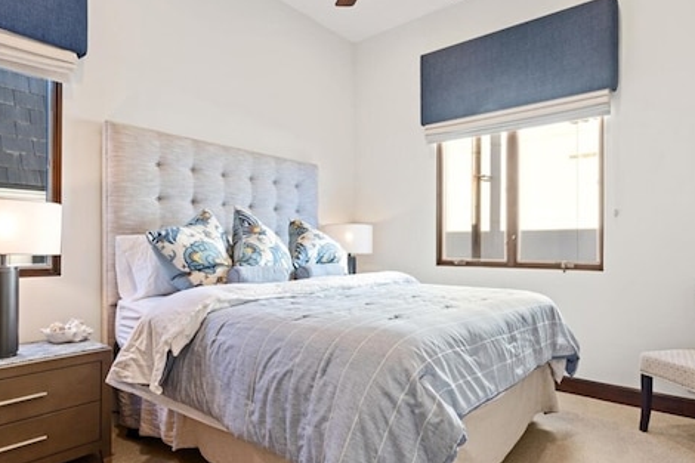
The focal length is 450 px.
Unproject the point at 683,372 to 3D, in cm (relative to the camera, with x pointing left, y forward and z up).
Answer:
(-172, 222, -72)

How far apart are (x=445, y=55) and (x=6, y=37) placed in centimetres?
303

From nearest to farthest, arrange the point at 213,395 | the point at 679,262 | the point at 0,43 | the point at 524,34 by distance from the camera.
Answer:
the point at 213,395
the point at 0,43
the point at 679,262
the point at 524,34

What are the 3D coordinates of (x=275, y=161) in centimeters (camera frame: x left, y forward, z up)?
(57, 361, 56)

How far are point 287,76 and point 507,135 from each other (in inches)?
75.9

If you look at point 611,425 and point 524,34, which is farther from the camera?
point 524,34

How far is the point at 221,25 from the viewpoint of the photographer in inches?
133

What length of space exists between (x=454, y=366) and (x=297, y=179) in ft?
8.51

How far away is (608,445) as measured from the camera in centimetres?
229

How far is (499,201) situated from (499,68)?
1.06m

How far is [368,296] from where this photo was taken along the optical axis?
2339 mm

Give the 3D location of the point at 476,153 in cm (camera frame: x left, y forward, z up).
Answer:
(-113, 385, 68)

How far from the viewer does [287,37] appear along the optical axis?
390 cm

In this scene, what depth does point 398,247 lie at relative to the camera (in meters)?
4.22

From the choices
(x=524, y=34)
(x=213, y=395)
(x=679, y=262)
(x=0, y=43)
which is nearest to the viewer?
(x=213, y=395)

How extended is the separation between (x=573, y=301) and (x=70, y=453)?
314 centimetres

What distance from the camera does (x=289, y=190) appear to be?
3.72m

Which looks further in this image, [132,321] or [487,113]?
[487,113]

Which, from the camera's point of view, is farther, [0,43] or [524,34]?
[524,34]

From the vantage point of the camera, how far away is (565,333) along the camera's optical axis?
240cm

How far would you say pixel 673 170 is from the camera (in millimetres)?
2790

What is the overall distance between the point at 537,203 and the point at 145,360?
115 inches

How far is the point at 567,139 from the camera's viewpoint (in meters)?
3.36
